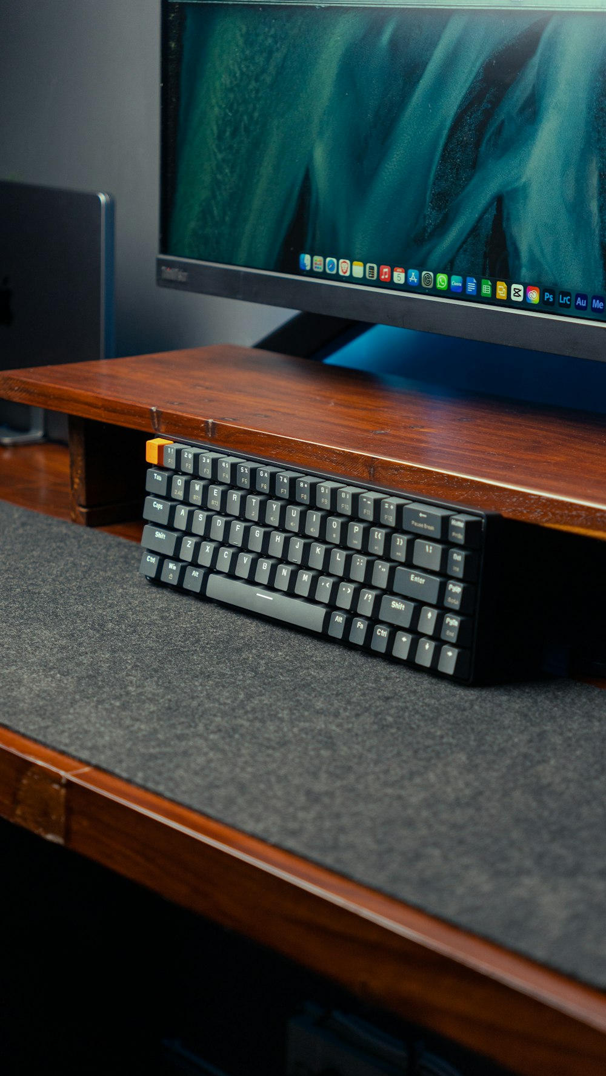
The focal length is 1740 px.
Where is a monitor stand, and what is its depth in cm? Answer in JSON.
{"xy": [312, 336], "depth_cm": 198.2}
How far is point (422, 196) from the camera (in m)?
1.63
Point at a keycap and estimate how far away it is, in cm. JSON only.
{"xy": [267, 603], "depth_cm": 150.1}
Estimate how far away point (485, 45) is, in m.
1.55
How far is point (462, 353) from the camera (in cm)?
184.2
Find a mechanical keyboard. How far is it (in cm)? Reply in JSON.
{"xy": [321, 554], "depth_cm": 146.3}
